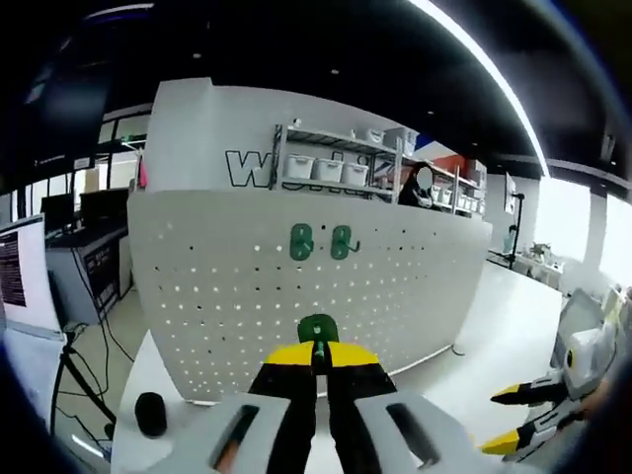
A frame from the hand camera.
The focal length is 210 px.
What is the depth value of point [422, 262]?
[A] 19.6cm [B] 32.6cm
[B]
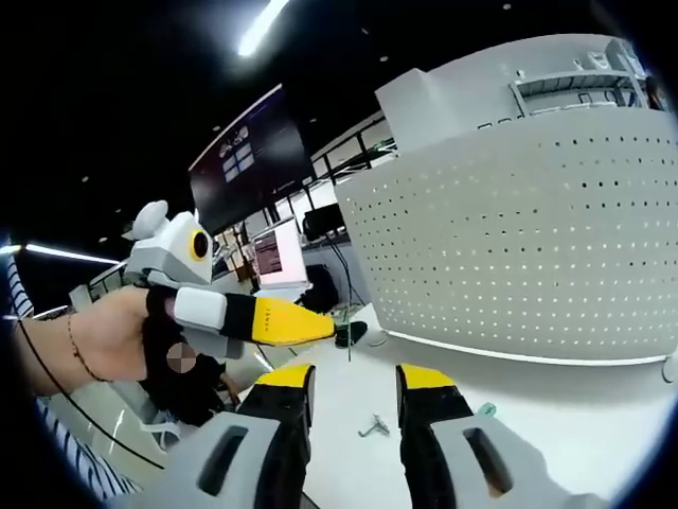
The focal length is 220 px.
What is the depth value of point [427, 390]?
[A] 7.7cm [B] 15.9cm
[A]
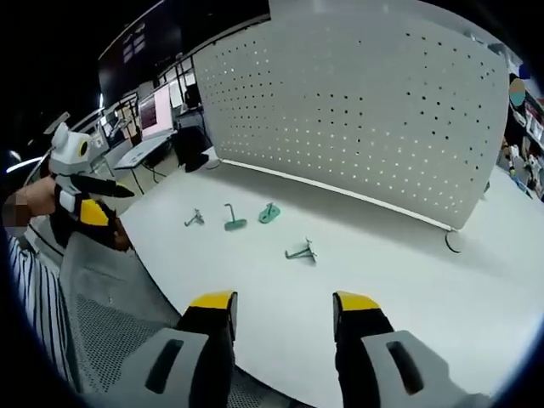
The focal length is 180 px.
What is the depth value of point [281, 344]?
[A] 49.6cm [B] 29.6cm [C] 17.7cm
[C]
